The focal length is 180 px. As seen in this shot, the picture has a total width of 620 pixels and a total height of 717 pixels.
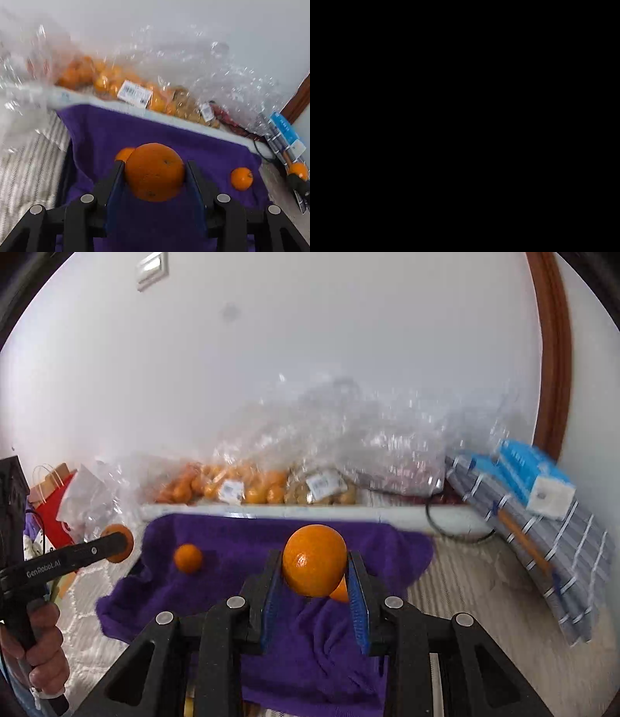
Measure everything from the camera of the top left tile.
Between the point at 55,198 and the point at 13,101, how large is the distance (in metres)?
0.19

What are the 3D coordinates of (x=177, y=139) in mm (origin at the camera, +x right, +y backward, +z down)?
(36, -285, 22)

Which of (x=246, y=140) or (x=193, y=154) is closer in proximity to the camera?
(x=193, y=154)

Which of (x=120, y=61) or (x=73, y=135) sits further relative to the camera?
(x=120, y=61)

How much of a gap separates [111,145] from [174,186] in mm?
147

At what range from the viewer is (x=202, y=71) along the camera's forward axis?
37.8 cm

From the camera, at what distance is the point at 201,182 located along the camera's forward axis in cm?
8.9

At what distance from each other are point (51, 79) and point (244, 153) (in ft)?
1.22

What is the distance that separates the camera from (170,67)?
14.22 inches

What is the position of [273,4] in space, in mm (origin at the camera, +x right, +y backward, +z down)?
(316, -301, -318)

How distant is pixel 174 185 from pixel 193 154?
19.5 centimetres

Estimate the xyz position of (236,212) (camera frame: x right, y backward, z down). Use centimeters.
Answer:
(3.6, -6.5, 3.8)

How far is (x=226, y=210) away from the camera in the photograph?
0.220ft

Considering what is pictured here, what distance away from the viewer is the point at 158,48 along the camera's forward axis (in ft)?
1.14

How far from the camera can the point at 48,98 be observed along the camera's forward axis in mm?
224

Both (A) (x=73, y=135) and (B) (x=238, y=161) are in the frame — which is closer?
(A) (x=73, y=135)

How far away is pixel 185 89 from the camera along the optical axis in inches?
14.74

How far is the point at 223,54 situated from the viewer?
38.4 centimetres

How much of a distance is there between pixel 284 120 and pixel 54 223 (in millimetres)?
621

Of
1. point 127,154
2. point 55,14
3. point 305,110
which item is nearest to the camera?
point 127,154

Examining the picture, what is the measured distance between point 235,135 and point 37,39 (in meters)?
0.42

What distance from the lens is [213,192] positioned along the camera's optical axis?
0.08m

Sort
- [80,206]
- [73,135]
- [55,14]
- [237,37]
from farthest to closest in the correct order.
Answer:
[237,37] > [55,14] > [73,135] > [80,206]
